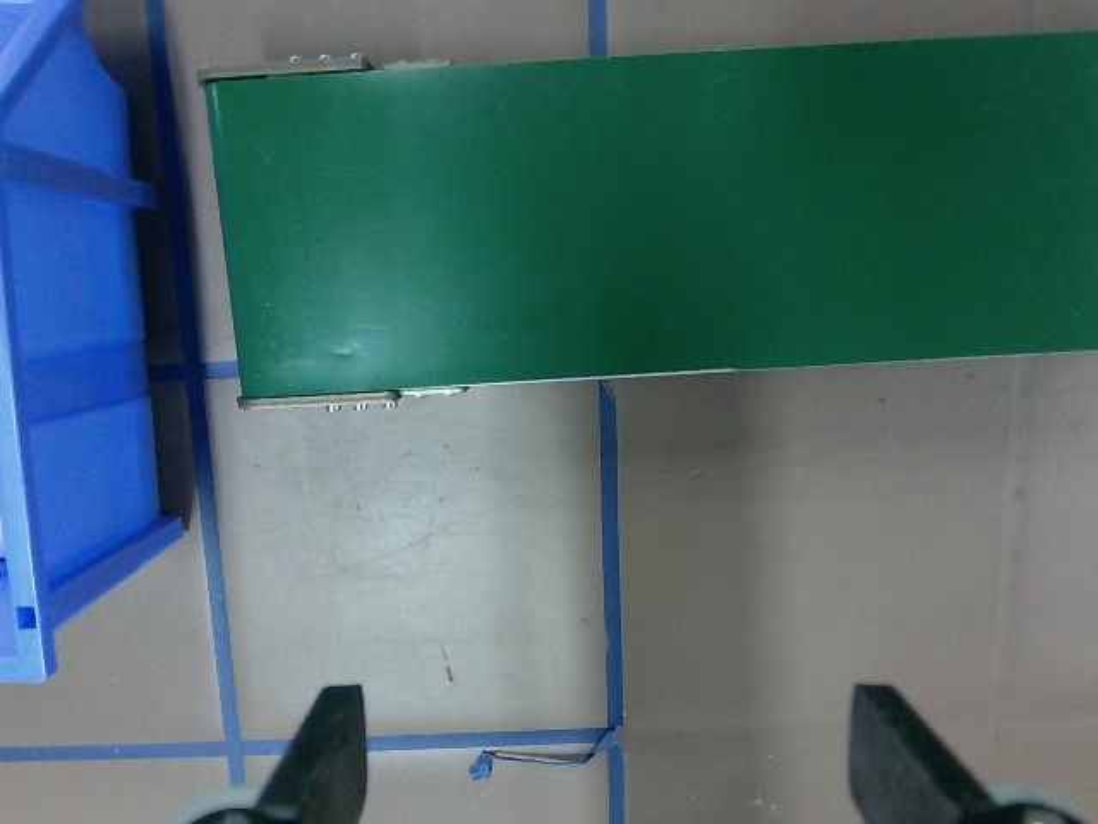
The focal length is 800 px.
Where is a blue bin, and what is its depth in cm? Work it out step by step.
Pixel: (81, 522)
Endpoints: (90, 48), (90, 603)
Size in pixels = 603 - 48 = 555 px
Real size ≈ 27.1 cm
Distance from the camera = focal length × real size / size in pixels = 800 × 27.1 / 555 = 39.1 cm
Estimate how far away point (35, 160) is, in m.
0.339
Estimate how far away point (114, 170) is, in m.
0.418
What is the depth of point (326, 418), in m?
0.468
